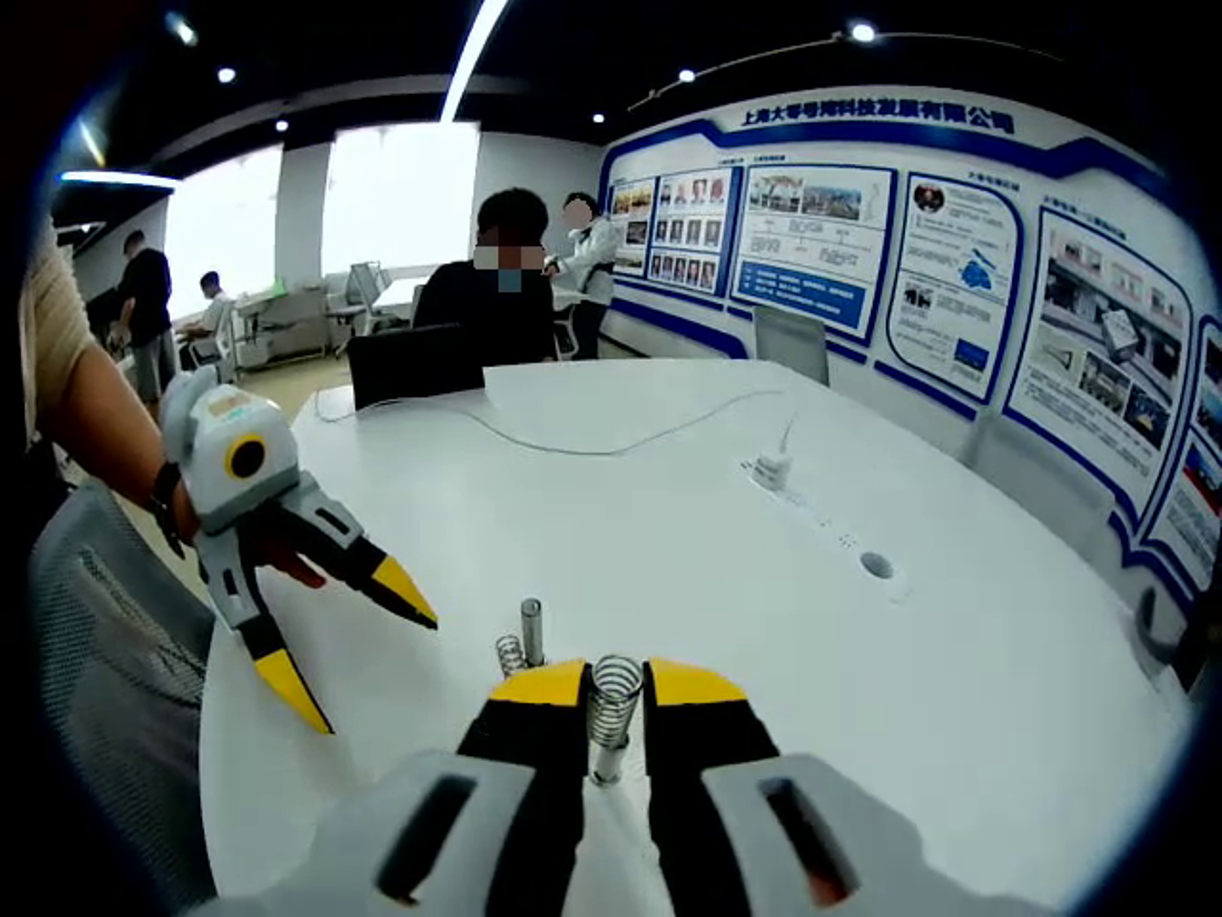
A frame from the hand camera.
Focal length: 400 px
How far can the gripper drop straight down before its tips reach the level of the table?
0.110 m

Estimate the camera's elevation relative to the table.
0.225 m

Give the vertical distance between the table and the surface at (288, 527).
0.085 m

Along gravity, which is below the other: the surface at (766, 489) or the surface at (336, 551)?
the surface at (766, 489)

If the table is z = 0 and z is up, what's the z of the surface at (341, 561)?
0.072 m

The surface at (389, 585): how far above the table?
0.062 m

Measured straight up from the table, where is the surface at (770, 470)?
0.028 m

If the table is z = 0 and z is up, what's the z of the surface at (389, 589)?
0.060 m

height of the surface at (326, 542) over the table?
0.081 m

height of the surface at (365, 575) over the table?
0.067 m

